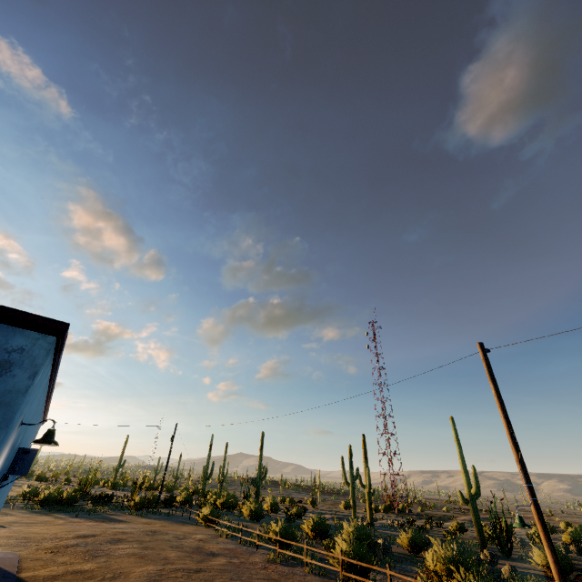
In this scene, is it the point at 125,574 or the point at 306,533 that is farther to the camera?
the point at 306,533

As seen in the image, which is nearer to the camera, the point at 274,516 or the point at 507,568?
the point at 507,568

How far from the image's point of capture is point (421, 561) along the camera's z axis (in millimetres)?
19312

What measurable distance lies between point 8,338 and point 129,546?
1623cm

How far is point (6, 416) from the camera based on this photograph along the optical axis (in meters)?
4.23

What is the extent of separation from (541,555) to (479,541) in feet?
27.3

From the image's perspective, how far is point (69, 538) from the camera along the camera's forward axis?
1565 centimetres

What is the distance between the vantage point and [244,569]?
1256 cm

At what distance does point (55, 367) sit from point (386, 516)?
75355 mm

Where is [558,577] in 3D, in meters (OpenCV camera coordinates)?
(6.28, 6.73, 6.83)

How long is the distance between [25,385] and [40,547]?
15.8 meters

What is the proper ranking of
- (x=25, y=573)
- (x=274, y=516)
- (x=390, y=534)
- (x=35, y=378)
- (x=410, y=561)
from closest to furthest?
(x=35, y=378) < (x=25, y=573) < (x=410, y=561) < (x=390, y=534) < (x=274, y=516)

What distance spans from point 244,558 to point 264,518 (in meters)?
22.1

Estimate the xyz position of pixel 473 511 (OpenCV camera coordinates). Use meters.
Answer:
(15.79, 19.10, 25.20)

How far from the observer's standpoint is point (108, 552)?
1331 centimetres

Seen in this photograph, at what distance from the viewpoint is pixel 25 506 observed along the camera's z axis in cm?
2636

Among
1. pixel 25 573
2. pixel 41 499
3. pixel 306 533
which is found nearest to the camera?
pixel 25 573

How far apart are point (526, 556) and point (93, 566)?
3061 cm

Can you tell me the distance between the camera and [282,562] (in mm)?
14789

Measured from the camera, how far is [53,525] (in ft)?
65.7

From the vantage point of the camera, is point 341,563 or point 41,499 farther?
point 41,499

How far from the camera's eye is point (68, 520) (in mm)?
22453

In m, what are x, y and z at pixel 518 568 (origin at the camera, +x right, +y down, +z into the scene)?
(15.58, 19.00, 19.91)
